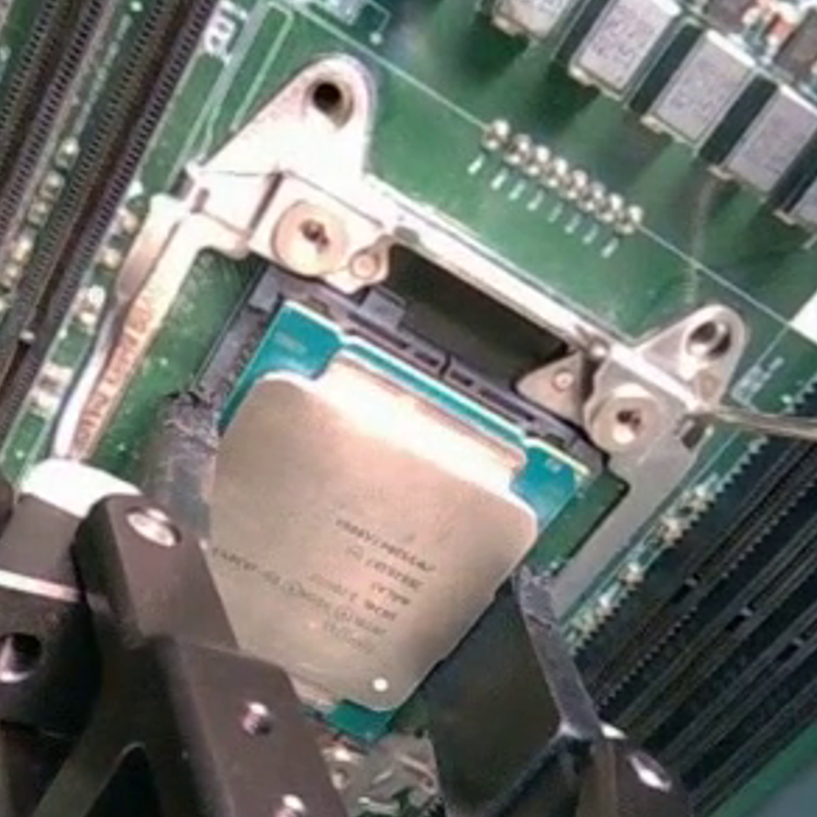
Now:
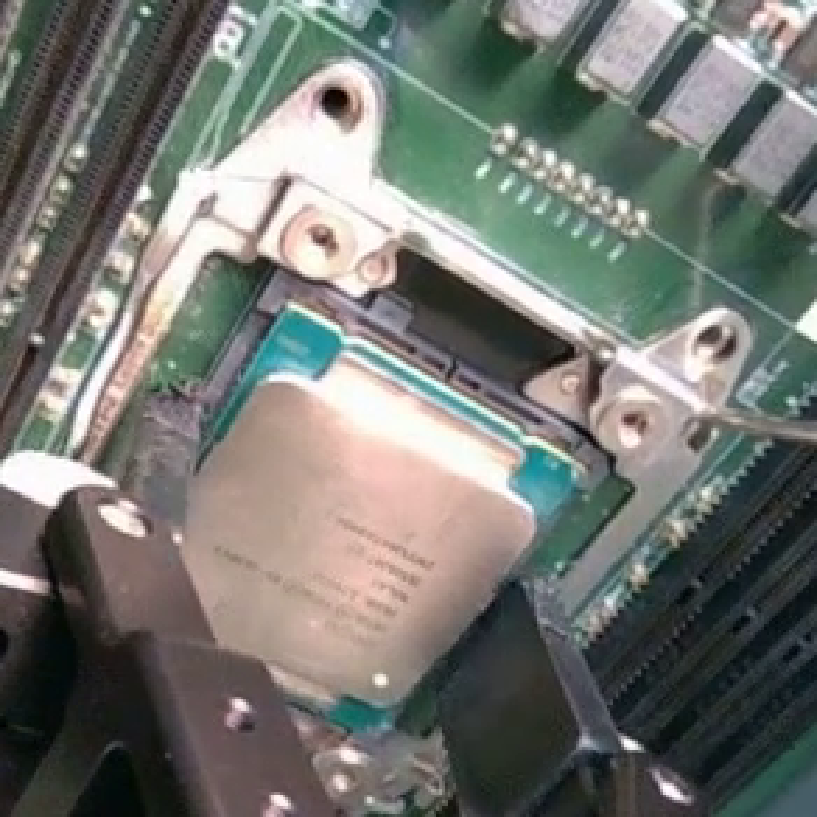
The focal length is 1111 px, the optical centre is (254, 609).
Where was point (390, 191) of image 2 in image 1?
[381, 187]
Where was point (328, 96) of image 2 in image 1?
[320, 92]
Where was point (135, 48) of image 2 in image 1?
[126, 43]
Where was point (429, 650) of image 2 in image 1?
[428, 654]
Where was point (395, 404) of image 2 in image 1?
[394, 404]
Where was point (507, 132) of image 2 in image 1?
[500, 128]
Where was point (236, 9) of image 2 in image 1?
[227, 4]
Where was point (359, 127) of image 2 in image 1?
[351, 122]
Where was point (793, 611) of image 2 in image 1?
[788, 610]
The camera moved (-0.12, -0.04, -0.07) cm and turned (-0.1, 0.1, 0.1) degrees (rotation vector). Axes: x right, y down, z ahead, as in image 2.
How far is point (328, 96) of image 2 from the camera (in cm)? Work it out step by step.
Match in image 1: (320, 92)
Lens distortion: small
Without the rotation = (320, 92) rotated by (0.1, -0.1, -0.1) degrees = (317, 90)
Parallax in x = 317 - 328 = -11 px
Pixels from centre = 317 - 254 = 63 px
Depth = (focal length * move right - pixels from centre * move ahead) / parallax = (1111 * (-0.12) - 63 * (-0.07)) / (-11) = (-133.32 - (-4.41)) / (-11) = -128.91 / (-11) = 11.7 cm
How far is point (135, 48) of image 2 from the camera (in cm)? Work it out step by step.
Match in image 1: (126, 43)
Lens distortion: small
Without the rotation = (126, 43) rotated by (0.1, -0.1, -0.1) degrees = (123, 41)
Parallax in x = 123 - 135 = -12 px
Pixels from centre = 123 - 254 = -131 px
Depth = (focal length * move right - pixels from centre * move ahead) / parallax = (1111 * (-0.12) - (-131) * (-0.07)) / (-12) = (-133.32 - 9.17) / (-12) = -142.49 / (-12) = 11.9 cm
